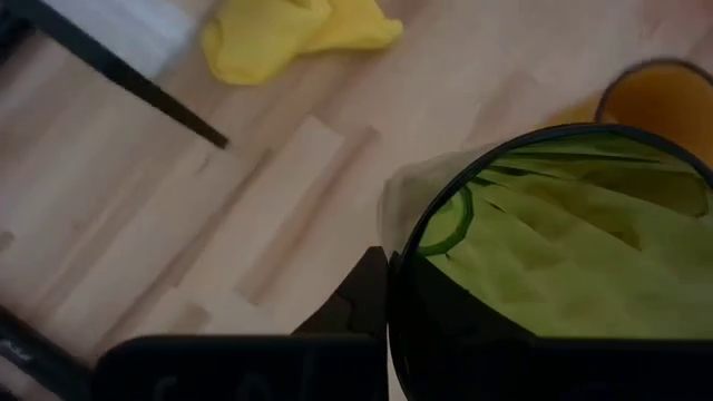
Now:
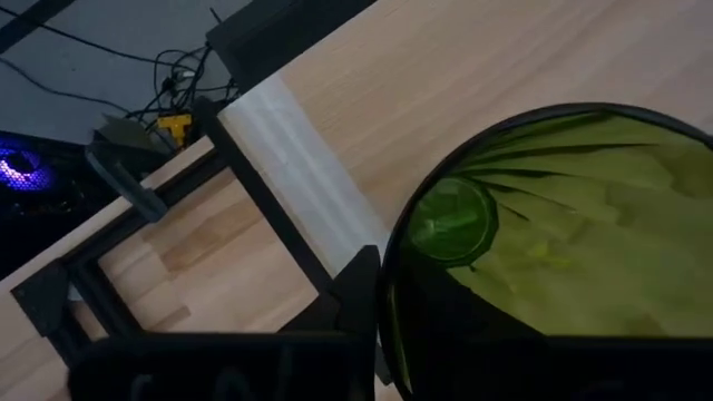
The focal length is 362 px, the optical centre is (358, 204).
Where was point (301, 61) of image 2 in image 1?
out of view
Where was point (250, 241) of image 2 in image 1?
[56, 130]
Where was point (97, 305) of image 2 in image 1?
out of view
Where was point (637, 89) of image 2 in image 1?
out of view
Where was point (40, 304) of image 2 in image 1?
out of view
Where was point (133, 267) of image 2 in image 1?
out of view
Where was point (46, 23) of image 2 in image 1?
out of view
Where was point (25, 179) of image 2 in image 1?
out of view
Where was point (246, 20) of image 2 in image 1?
out of view
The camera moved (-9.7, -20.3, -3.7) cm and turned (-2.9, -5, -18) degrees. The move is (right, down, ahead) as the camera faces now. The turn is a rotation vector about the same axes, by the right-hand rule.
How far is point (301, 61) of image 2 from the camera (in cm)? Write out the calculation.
Same point in image 1: out of view, so can't triangulate
Depth ~ 22.8 cm
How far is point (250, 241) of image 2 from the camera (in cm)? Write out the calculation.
Same point in image 1: (56, 130)
Lens distortion: small
Corrected for the turn = (56, 130) rotated by (2.9, 5, 18) degrees = (139, 35)
Disparity in y = 35 - 241 = -206 px
Pixels from centre = 35 - 204 = -169 px
Depth = (focal length * move down - pixels from centre * move ahead) / disparity = (362 * (-20.3) - (-169) * (-3.7)) / (-206) = (-7348.6 - 625.3) / (-206) = -7973.9 / (-206) = 38.7 cm
